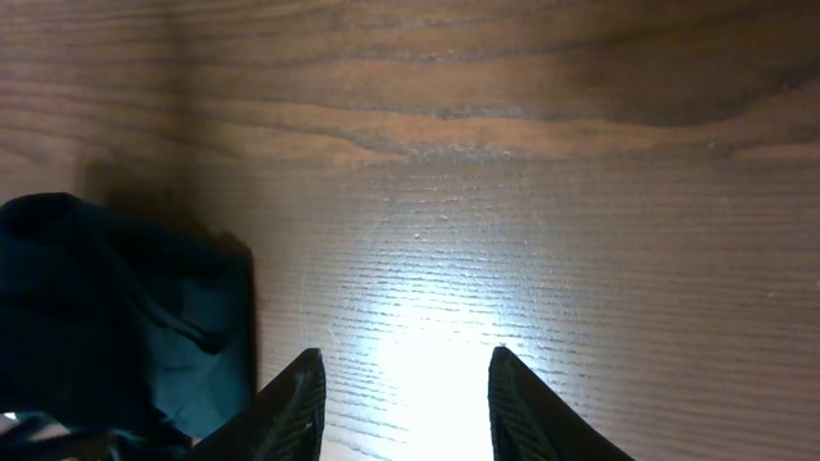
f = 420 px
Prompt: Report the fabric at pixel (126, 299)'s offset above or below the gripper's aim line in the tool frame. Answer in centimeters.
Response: down: 6.0 centimeters

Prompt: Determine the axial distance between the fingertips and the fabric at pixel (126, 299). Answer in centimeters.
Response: 11.9 centimeters

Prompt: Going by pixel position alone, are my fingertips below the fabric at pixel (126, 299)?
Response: yes

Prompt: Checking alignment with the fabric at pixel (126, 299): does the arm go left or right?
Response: left

